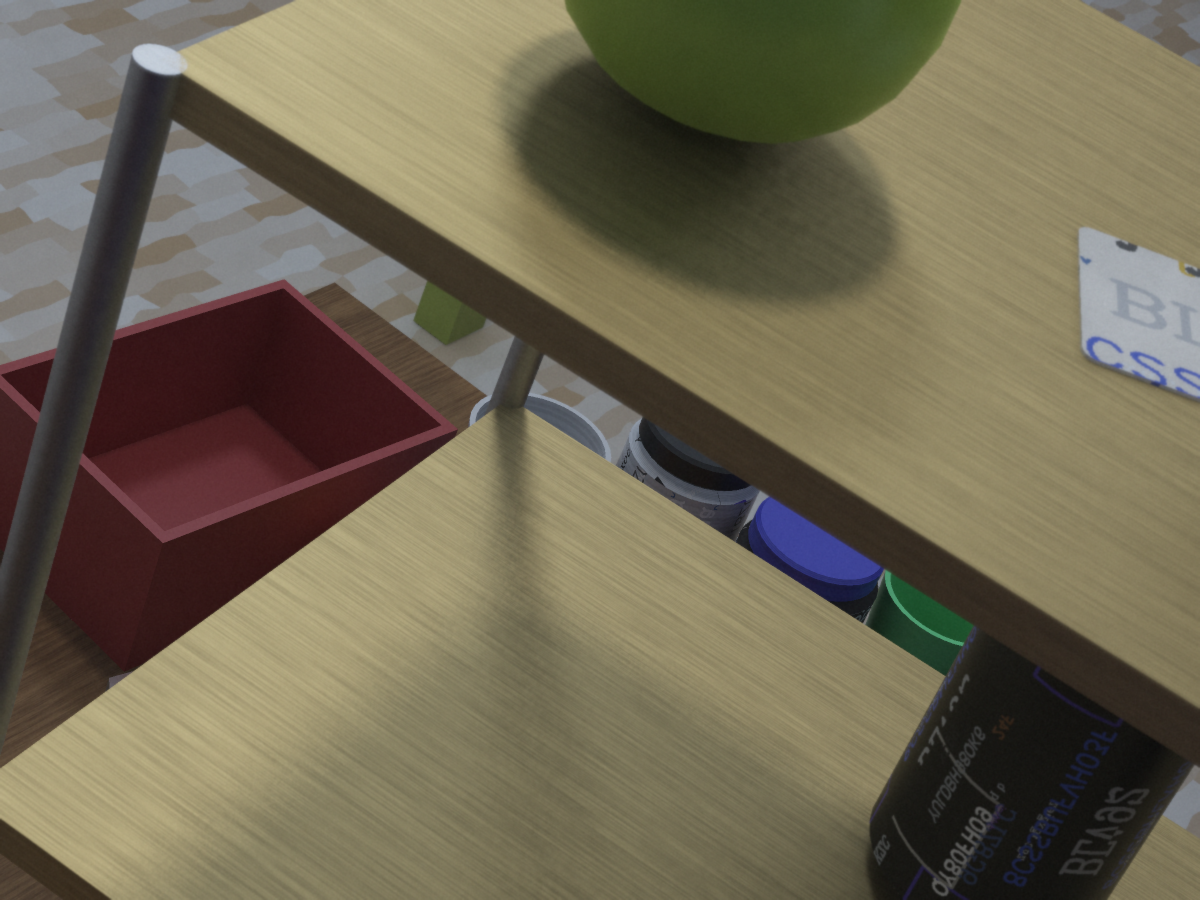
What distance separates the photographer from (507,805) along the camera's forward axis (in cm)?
65.1

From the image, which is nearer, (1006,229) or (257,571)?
(1006,229)

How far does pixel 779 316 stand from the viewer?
48.4 centimetres

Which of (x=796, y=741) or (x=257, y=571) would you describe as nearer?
(x=796, y=741)

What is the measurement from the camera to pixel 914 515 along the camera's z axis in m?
0.447

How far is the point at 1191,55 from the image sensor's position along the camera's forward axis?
189.54 inches

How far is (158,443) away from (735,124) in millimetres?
912

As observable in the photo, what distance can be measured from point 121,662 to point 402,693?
59.6 centimetres

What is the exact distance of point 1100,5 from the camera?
486.0 centimetres

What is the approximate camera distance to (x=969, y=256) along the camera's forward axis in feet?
1.730

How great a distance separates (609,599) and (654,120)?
0.754 ft

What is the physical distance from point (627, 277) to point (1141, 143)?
0.575 ft

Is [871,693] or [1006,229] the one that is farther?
[871,693]

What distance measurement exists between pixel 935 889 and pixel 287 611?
183mm

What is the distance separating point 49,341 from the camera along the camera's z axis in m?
3.003

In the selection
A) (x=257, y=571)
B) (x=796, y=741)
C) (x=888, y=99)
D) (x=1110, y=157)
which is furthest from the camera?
(x=257, y=571)

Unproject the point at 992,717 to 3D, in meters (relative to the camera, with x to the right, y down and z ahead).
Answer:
(0.096, 0.065, 0.630)

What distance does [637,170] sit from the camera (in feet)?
1.673

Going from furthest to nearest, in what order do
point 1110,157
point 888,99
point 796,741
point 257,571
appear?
1. point 257,571
2. point 796,741
3. point 1110,157
4. point 888,99

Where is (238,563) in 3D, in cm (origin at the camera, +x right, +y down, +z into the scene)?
(-17.6, 5.5, 125.6)

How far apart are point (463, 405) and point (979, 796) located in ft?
2.918

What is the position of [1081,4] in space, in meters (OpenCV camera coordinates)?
(0.122, -0.112, 0.652)

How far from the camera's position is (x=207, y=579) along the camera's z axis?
1244 millimetres
